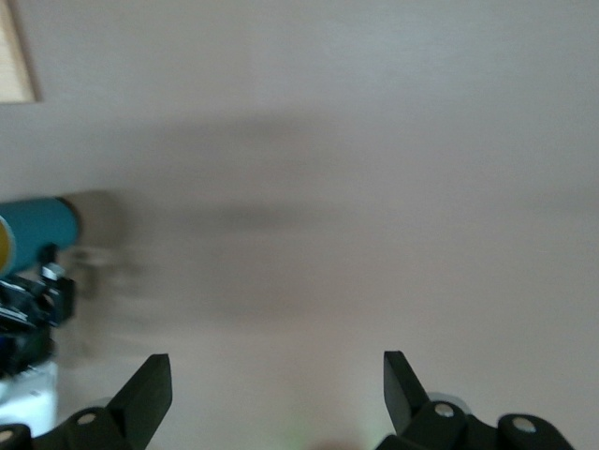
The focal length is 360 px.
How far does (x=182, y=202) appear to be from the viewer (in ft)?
1.58

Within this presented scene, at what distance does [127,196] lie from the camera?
0.48m

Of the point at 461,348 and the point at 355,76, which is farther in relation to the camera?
the point at 461,348

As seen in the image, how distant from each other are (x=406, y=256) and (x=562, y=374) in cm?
31.7

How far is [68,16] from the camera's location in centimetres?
40.8

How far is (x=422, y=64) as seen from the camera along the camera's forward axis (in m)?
0.40

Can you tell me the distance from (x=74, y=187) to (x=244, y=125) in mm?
252

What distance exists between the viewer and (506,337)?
0.53 m

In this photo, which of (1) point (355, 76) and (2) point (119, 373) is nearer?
(1) point (355, 76)

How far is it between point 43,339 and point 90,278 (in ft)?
0.43

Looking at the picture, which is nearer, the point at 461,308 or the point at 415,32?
the point at 415,32

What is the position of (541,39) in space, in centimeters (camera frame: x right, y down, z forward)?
(25.7, -20.0, 38.5)

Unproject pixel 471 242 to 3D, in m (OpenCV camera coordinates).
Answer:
(0.223, 0.021, 0.475)

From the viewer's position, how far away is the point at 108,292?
1.782 ft

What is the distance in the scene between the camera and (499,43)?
1.277 feet

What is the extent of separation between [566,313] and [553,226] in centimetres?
14.0

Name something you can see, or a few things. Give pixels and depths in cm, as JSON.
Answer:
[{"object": "cup", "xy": [37, 228], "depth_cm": 41.5}]

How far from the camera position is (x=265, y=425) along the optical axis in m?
0.62
